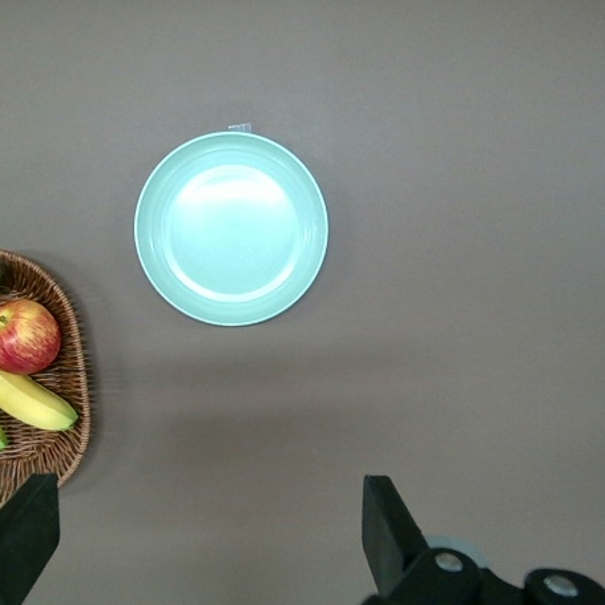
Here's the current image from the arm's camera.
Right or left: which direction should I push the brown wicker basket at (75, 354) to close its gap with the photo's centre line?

right

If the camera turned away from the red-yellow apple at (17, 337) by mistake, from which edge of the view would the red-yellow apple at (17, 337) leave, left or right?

left

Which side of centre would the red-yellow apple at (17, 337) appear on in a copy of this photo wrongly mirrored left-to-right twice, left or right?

left

